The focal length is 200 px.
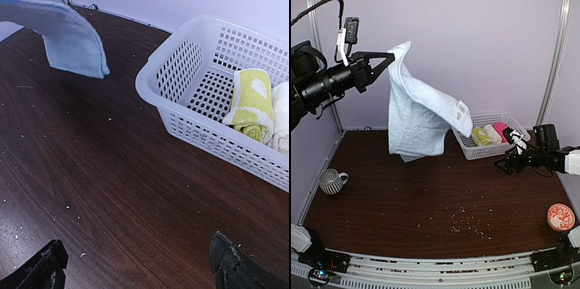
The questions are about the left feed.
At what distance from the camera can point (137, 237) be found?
0.756 feet

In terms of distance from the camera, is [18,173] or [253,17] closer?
[18,173]

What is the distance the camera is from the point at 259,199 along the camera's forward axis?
0.813 ft

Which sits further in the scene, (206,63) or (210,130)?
(206,63)

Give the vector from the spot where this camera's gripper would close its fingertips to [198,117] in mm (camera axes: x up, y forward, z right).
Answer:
(80, 100, 55)

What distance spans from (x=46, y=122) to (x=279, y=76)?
43.6 centimetres

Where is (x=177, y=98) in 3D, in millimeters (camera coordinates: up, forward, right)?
(71, 310, 51)

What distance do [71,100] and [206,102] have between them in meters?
0.24

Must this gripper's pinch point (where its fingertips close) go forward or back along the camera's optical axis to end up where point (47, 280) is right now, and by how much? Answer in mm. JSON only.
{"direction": "back", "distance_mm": 24}

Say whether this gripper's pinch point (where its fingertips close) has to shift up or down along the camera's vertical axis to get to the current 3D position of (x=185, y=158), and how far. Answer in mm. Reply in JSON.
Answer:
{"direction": "up", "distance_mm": 34}

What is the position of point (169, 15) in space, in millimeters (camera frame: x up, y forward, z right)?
(341, 464, 68)

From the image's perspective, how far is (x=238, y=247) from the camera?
217 millimetres

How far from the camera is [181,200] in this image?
0.25m

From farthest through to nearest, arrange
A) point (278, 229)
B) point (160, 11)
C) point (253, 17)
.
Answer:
point (160, 11) → point (253, 17) → point (278, 229)

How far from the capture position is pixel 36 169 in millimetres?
279

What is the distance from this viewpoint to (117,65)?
39.7 cm

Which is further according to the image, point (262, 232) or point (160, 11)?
point (160, 11)

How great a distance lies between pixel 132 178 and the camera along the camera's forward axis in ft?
0.89

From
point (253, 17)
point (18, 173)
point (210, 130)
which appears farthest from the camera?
point (253, 17)

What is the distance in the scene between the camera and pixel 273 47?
0.951ft

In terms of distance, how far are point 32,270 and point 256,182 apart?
28.7 cm

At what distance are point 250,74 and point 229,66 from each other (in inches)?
3.35

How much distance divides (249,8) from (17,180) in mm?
528

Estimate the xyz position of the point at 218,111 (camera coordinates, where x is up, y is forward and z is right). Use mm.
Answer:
(55, 322, 124)

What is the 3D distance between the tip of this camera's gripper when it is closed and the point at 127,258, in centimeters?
15.0

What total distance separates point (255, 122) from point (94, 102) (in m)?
0.26

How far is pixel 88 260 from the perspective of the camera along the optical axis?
21.5 centimetres
